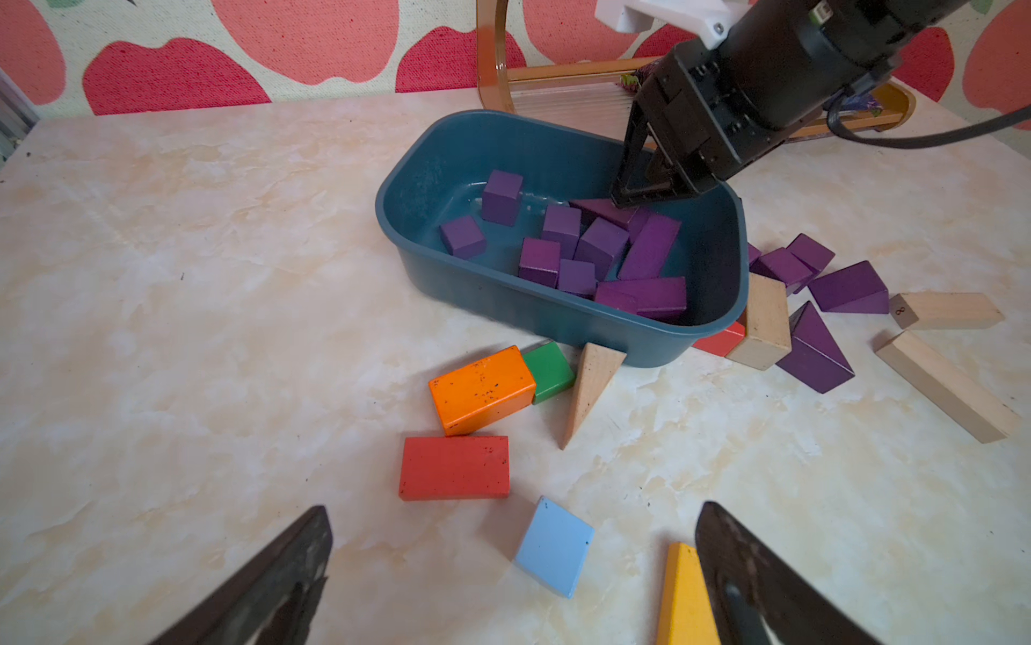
Operator: what is distance of the yellow block at [683, 598] to the camera
I need it in mm. A rough figure will do. Tell me briefly.
Robot: Looks like 173 mm.
Operator: what is distance of the storage bin to the camera
I need it in mm. A rough figure will do. Tell me briefly.
Robot: Looks like 238 mm.
Operator: what is distance of the flat light-blue block at [556, 546] to the camera
I need it in mm. A rough figure will do. Tell me briefly.
Robot: Looks like 170 mm.
Operator: what is distance of the pale marbled table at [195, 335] to the camera
I need it in mm. A rough figure will do. Tell me briefly.
Robot: Looks like 251 mm.
Operator: what is distance of the bare wooden wedge to the camera
I need it in mm. A rough figure will do. Tell me briefly.
Robot: Looks like 215 mm.
Operator: How much is the width of the flat light-blue block at [556, 546]? I need it in mm. A rough figure will do. Tell me briefly.
Robot: 29 mm wide.
